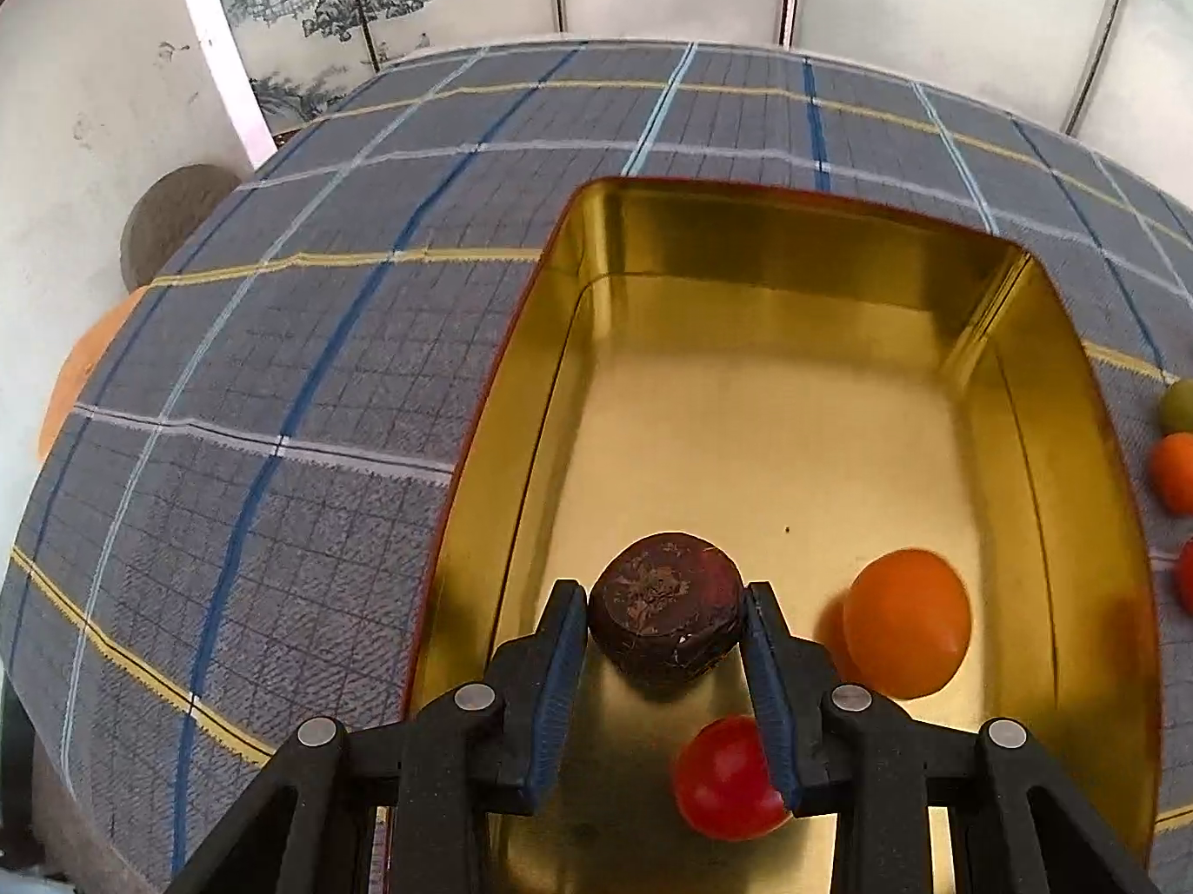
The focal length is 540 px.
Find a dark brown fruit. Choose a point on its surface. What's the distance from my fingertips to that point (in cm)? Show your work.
Where the fingertips would meet: pixel (657, 595), depth ≈ 13.1 cm
Dark brown fruit: pixel (664, 607), depth ≈ 11.1 cm
Forward = object depth - fingertip depth = 11.1 - 13.1 = -2.0 cm
Right of the fingertips ≈ 0.2 cm
Down from the fingertips ≈ -0.2 cm
Straight-line distance = √(forward² + right² + down²) = √((-2.0)² + 0.2² + (-0.2)²) = 2.0 cm
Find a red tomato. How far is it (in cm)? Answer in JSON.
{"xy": [727, 800], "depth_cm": 9.8}
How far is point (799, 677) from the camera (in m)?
0.082
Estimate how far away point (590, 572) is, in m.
0.150
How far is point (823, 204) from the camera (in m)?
0.166
